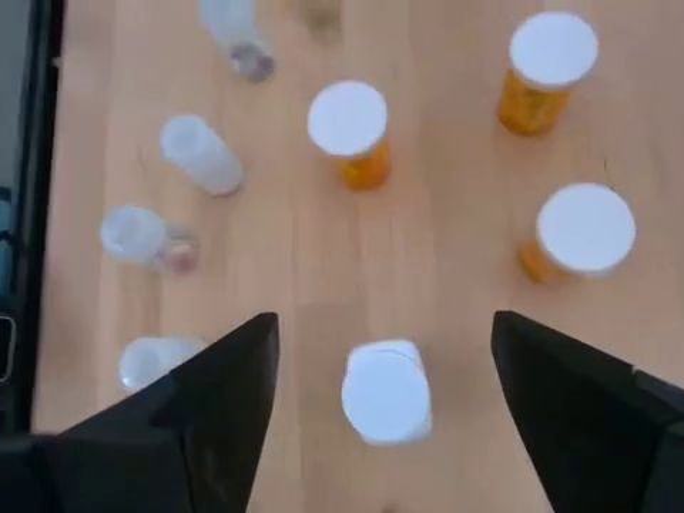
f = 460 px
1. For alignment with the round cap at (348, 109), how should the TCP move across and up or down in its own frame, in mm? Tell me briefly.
Go 13 millimeters left and 42 millimeters up.
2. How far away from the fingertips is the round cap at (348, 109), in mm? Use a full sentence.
The round cap at (348, 109) is located 178 millimeters from the end effector's fingertips.
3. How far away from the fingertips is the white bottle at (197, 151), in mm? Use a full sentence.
The white bottle at (197, 151) is located 208 millimeters from the end effector's fingertips.
